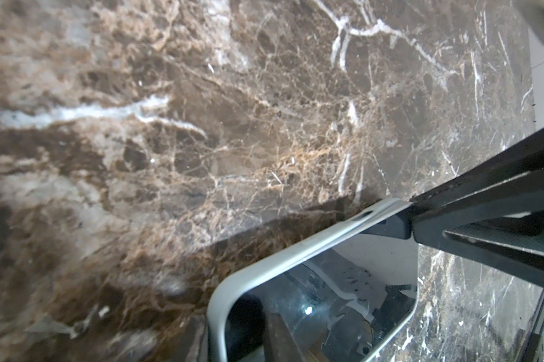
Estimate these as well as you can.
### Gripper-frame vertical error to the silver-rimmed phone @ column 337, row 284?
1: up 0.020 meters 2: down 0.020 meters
2

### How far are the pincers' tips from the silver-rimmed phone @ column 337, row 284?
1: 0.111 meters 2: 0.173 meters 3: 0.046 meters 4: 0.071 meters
4

